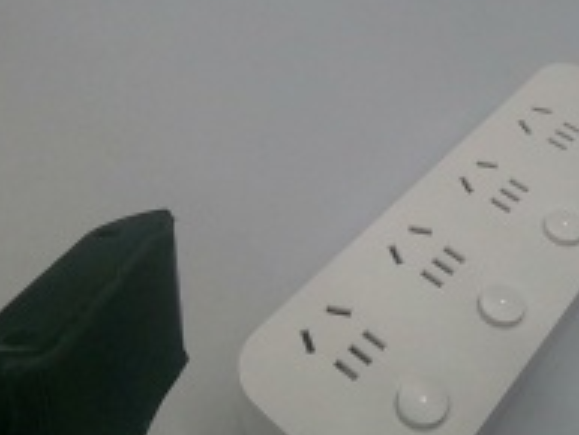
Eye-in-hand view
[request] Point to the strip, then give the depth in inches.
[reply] x=469, y=295, 7.8 inches
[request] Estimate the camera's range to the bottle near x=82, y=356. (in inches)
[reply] no bottle visible
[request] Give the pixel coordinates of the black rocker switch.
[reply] no black rocker switch in this image
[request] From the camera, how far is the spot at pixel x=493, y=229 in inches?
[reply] 8.5 inches
